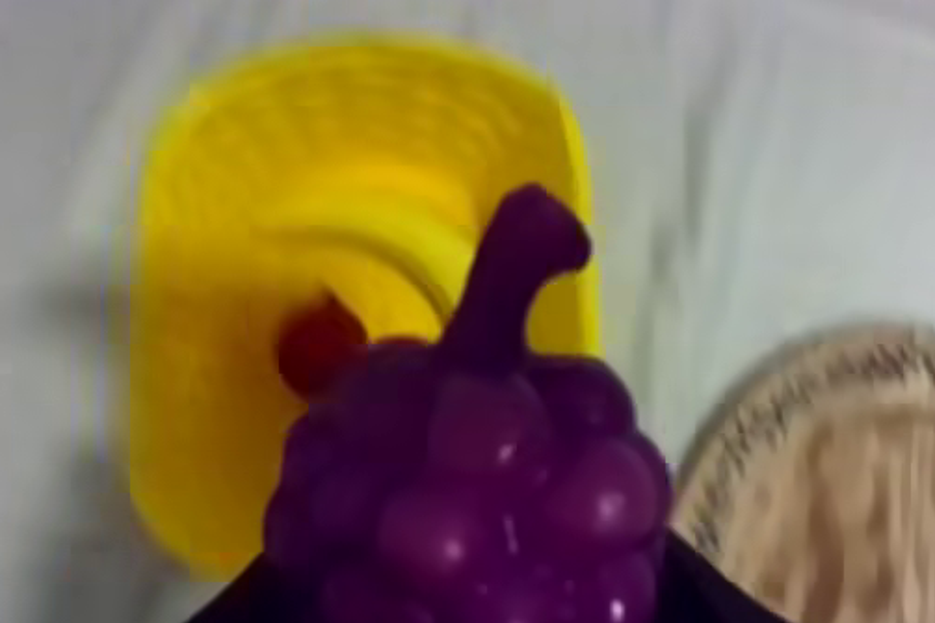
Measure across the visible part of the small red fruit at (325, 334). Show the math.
True span ≈ 4.7 cm
Edge pixels: (283, 377), (349, 311)
Apparent span = √((349 − 283)² + (377 − 311)²) = 93 px
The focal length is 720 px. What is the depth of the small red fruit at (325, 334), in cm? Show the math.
Distance from the camera = focal length × true span / apparent span = 720 × 4.7 / 93 = 36.4 cm
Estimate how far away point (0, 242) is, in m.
0.406
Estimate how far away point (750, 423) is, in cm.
37.9
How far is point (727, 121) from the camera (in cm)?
42.1
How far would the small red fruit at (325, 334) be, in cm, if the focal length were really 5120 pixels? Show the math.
Distance from the camera = focal length × true span / apparent span = 5120 × 4.7 / 93 = 258.8 cm
